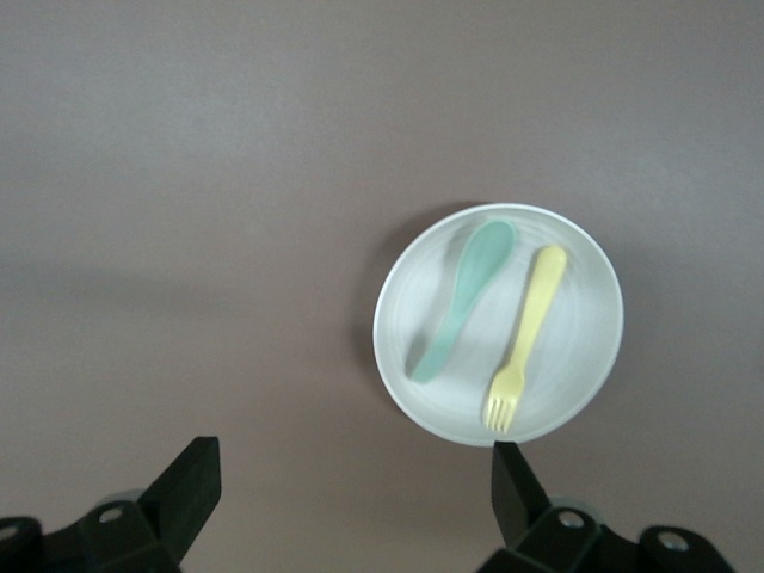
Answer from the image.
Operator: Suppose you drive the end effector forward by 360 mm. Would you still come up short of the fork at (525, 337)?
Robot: no
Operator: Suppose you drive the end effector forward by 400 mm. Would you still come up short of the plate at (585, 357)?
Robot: no
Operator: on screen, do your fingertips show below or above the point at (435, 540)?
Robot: above
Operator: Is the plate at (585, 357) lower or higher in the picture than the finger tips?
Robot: higher
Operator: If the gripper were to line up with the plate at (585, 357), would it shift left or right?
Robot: right
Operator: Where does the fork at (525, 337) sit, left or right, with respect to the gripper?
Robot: right
